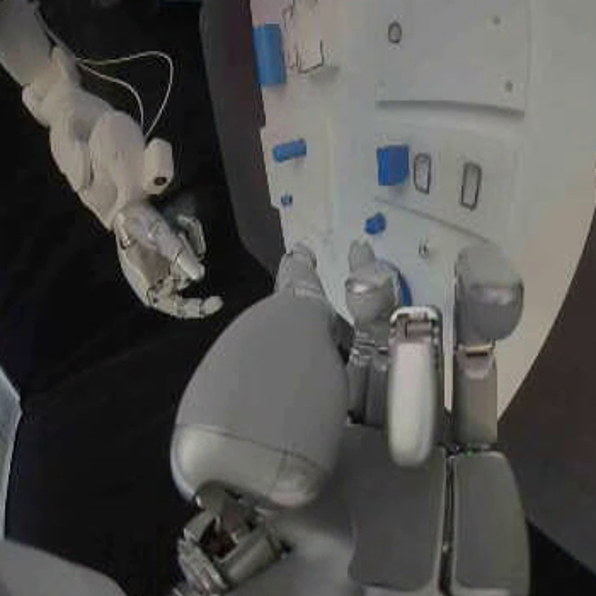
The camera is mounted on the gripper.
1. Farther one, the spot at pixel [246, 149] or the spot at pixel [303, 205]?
The spot at pixel [246, 149]
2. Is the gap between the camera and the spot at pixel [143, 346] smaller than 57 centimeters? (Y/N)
N
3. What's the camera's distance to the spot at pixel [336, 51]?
15.3 centimeters
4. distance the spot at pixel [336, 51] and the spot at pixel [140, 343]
119.2 centimeters
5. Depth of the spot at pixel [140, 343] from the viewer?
97.5 centimeters
